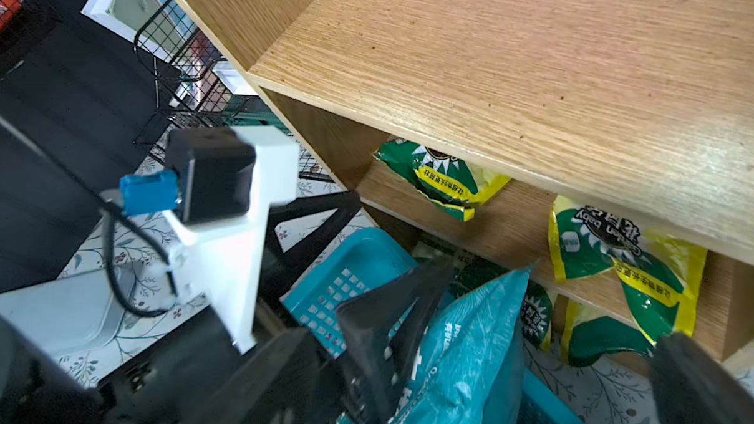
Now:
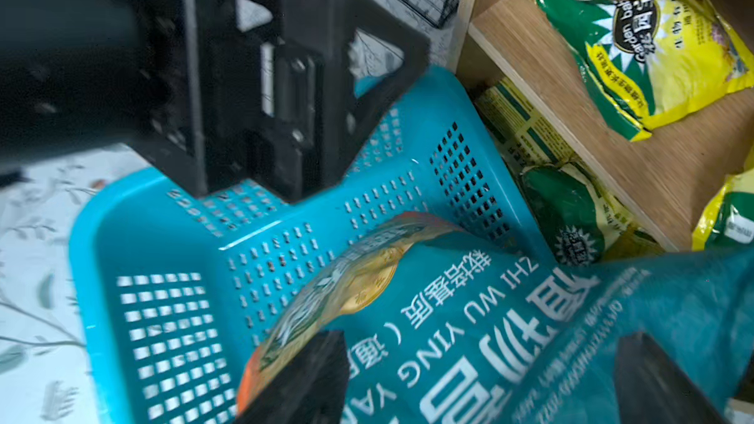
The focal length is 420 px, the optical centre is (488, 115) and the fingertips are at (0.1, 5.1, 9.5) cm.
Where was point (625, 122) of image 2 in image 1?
[453, 210]
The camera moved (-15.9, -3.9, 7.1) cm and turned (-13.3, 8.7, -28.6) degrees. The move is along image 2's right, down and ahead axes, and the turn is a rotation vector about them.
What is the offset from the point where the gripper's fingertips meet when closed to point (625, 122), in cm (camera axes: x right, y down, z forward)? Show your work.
Same point in image 1: (453, 210)
Lens distortion: small
Without the rotation = (453, 210) rotated by (13.3, -8.7, 28.6) degrees = (373, 72)
Parallax in x = 373 - 625 = -252 px
Pixels from centre = 373 - 488 = -115 px
Depth = (focal length · move right - pixels from centre · move ahead) / parallax = (420 · (-15.9) - (-115) · 7.1) / (-252) = (-6678 - (-816.5)) / (-252) = -5861.5 / (-252) = 23.3 cm
Right of the camera = (x - centre x) · depth / focal length = (625 - 488) · 23.3 / 420 = 7.6 cm
Down from the camera = (y - centre y) · depth / focal length = (122 - 115) · 23.3 / 420 = 0.4 cm
Offset = (right, down, depth) - fingertips = (7.6, 0.4, 23.3) - (0.1, 5.1, 9.5) = (7.5, -4.7, 13.8) cm
Would closing now pinch that exact spot? no
